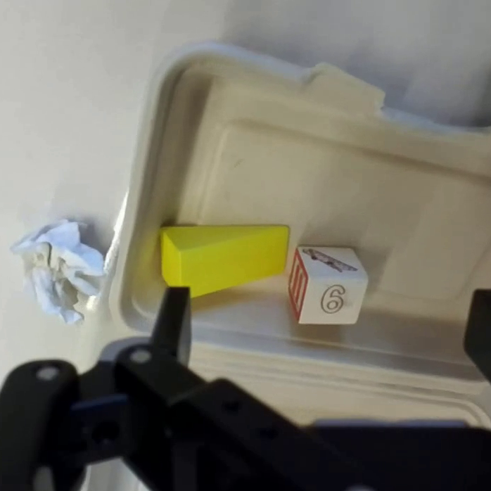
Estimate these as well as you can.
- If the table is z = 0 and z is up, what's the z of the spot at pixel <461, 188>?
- roughly 0.0 inches
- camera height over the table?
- roughly 9.2 inches
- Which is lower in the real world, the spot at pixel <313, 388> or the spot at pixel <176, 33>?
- the spot at pixel <176, 33>
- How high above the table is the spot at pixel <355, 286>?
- roughly 1.4 inches
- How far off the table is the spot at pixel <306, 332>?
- roughly 0.8 inches
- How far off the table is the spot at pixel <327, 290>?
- roughly 1.4 inches
